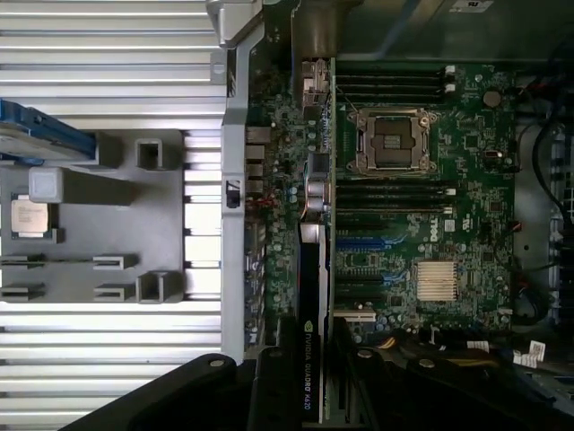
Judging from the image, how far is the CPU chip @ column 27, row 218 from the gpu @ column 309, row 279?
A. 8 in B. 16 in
B
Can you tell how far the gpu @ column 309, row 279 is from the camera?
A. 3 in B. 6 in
B
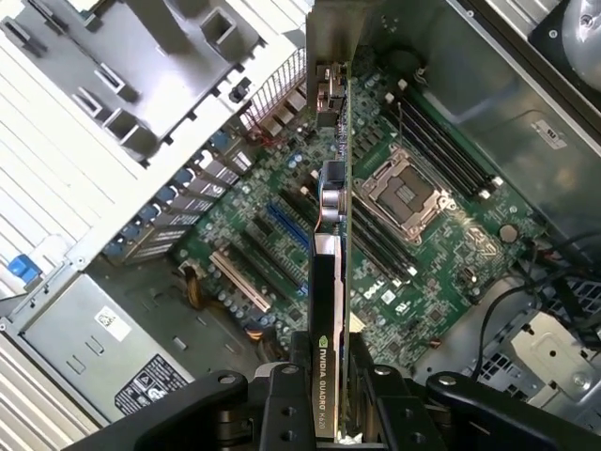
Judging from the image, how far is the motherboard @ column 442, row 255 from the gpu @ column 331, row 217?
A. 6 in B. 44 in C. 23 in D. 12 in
D
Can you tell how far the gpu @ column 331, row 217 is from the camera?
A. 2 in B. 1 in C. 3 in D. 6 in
D
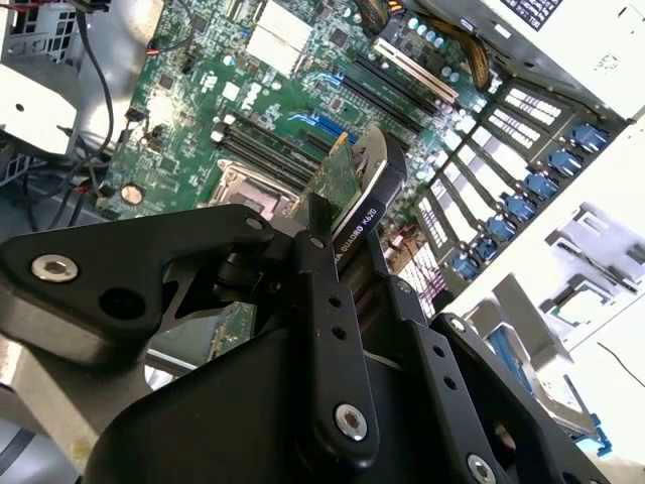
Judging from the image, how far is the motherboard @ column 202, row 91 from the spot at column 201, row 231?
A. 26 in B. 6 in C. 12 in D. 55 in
C
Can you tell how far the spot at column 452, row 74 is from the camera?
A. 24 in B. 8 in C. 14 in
C
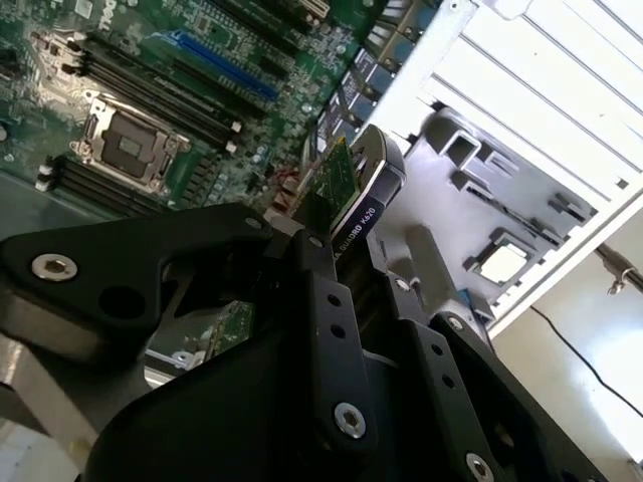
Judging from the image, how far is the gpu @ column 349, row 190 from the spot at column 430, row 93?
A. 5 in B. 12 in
B
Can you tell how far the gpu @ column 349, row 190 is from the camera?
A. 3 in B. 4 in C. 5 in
C
